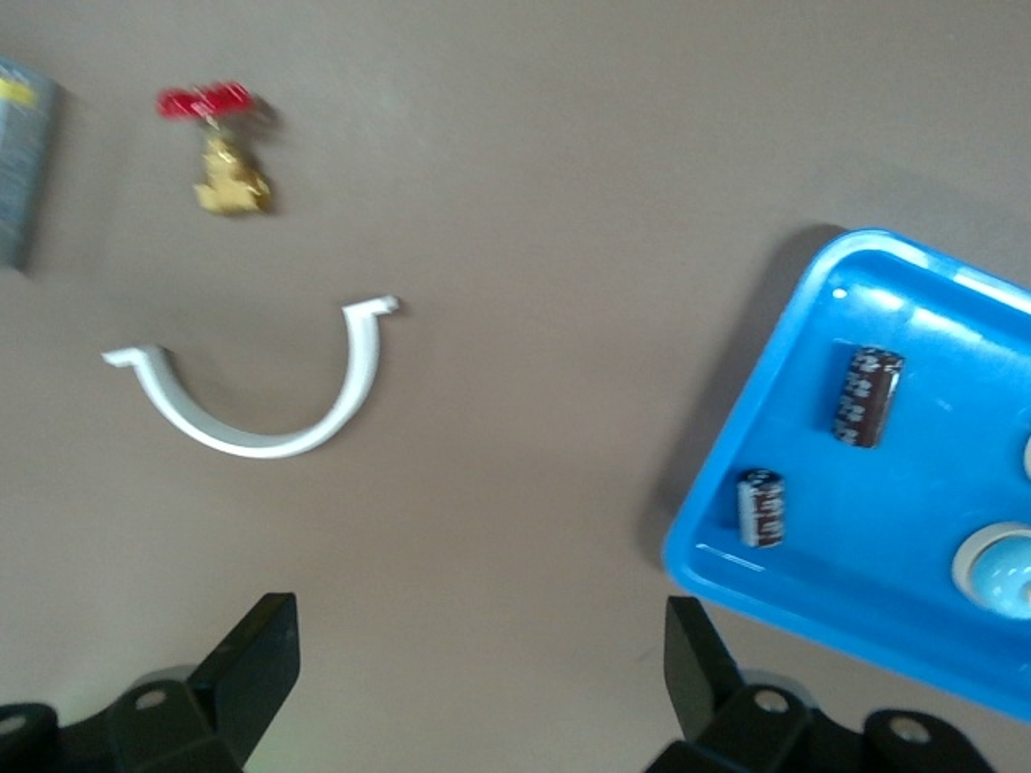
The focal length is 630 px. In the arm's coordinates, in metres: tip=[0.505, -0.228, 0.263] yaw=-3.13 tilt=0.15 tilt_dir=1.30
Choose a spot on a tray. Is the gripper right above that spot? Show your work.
Tray: at (878, 519)
Spot straight below the gripper: (522, 389)
Offset right in the image: about 0.253 m
Offset up in the image: about -0.098 m
Image right, in the arm's axes = (cos(yaw), sin(yaw)) = (cos(-3.13), sin(-3.13)) = (-1.000, -0.012)
Image up, in the arm's axes = (-sin(yaw), cos(yaw)) = (0.012, -1.000)
Move = offset right * image right + offset up * image up = 0.253 * (-1.000, -0.012) + (-0.098) * (0.012, -1.000) = (-0.254, 0.095) m
Target = tip + move = (0.505, -0.228) + (-0.254, 0.095) = (0.251, -0.133) m
Length of the move = sqrt((-0.254)^2 + 0.095^2) = 0.271 m
Lined up (within 0.02 m)? 0.271 >= 0.02, so no
